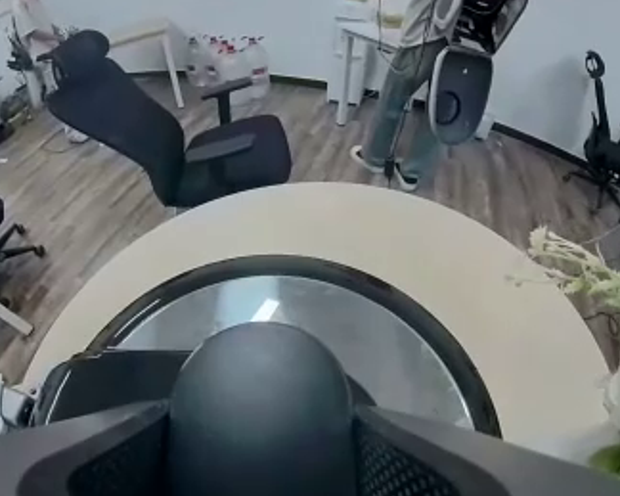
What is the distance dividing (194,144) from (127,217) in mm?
725

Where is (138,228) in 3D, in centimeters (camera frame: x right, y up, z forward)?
(-100.7, 12.8, 152.6)

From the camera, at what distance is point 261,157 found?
1139 millimetres

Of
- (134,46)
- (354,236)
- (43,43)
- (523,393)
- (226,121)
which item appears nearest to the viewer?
(523,393)

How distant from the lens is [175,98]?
267.6 cm

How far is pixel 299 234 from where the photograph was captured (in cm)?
52.5

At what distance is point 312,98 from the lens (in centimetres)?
261.8

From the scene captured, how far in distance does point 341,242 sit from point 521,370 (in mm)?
362

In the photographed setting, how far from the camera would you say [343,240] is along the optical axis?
20.61 inches

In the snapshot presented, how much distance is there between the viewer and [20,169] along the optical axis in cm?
191.9

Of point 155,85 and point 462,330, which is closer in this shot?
point 462,330

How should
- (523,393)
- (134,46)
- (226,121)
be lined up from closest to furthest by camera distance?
1. (523,393)
2. (226,121)
3. (134,46)

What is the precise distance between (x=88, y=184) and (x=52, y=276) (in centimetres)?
85.0

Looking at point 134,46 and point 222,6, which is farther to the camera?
point 134,46

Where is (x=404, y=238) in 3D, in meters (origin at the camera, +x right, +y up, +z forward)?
(0.177, 0.019, 0.537)

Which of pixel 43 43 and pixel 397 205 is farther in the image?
pixel 43 43

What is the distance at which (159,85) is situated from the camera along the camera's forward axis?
2.955m

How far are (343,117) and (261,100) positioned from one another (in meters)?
0.869

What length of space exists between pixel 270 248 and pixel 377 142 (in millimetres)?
1461

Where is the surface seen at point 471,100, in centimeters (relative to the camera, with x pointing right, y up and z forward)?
(78.5, 70.5, 125.9)

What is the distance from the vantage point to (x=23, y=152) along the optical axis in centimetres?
211.5

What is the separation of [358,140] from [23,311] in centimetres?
248.3

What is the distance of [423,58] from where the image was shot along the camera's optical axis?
1.242m
